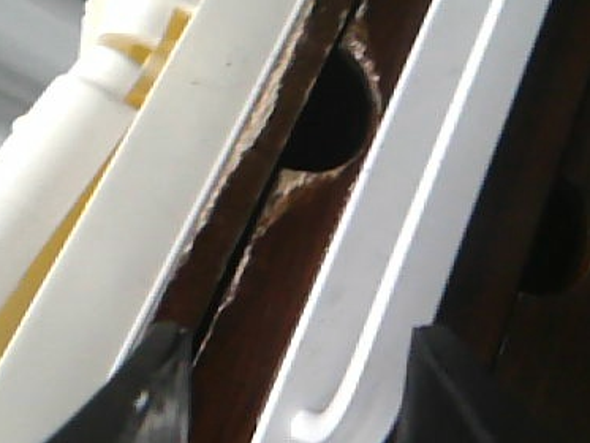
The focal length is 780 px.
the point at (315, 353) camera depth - 20.6 cm
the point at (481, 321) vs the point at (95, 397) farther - the point at (481, 321)
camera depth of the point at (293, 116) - 22.1 cm
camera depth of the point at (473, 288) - 23.1 cm
